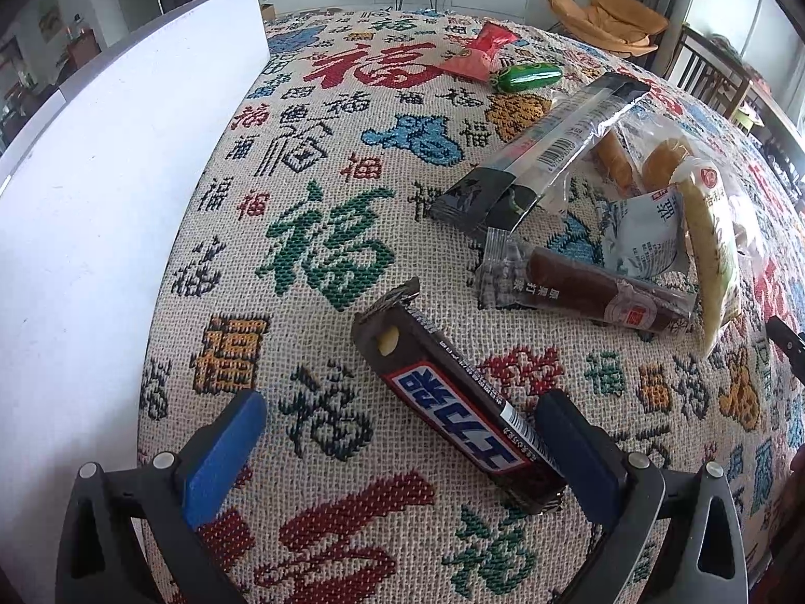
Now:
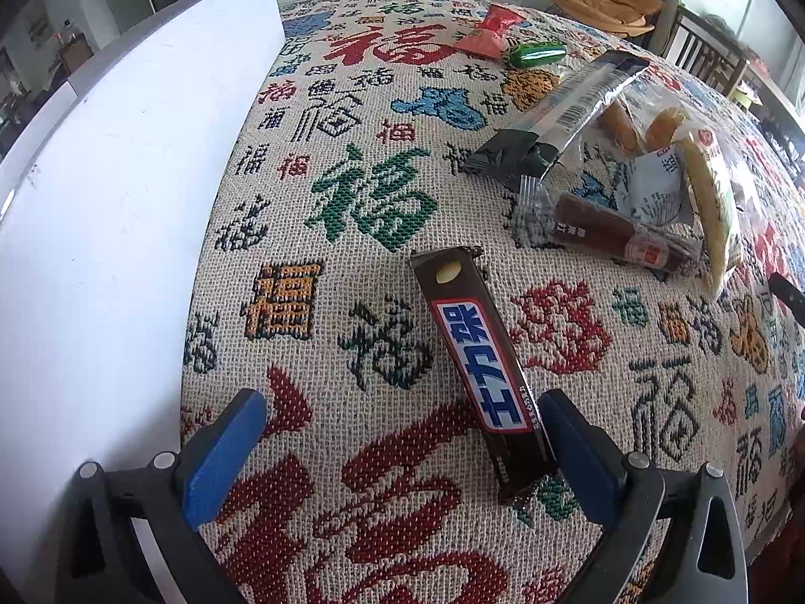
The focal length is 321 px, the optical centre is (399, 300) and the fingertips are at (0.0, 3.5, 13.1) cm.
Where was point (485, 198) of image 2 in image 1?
[449, 249]
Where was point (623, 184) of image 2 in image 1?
[612, 229]
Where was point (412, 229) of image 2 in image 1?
[363, 286]
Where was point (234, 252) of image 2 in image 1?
[188, 298]
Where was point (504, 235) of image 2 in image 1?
[467, 294]
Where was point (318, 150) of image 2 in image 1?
[278, 188]
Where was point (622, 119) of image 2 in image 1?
[617, 151]
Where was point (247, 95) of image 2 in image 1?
[219, 121]
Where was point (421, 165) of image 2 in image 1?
[382, 209]
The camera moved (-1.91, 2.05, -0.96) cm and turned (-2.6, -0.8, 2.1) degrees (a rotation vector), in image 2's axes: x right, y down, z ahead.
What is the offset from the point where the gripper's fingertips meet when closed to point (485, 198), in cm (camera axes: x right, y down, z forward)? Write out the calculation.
In image 1: (449, 249)
Lens distortion: too large to triangulate
Depth by eye ~ 14.9 cm
Right of the camera ~ 4.2 cm
Down from the camera ~ -5.0 cm
From the fingertips = (right, down, depth) - fingertips = (4.2, -5.0, 14.9) - (0.0, 3.5, 13.1) = (4.2, -8.5, 1.8) cm
Would closing now pinch that exact spot? no
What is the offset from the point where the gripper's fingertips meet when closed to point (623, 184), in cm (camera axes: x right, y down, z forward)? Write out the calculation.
In image 1: (612, 229)
Lens distortion: too large to triangulate
Depth by eye ~ 14.5 cm
Right of the camera ~ 13.1 cm
Down from the camera ~ -6.7 cm
From the fingertips = (right, down, depth) - fingertips = (13.1, -6.7, 14.5) - (0.0, 3.5, 13.1) = (13.1, -10.2, 1.4) cm
Would closing now pinch that exact spot? no
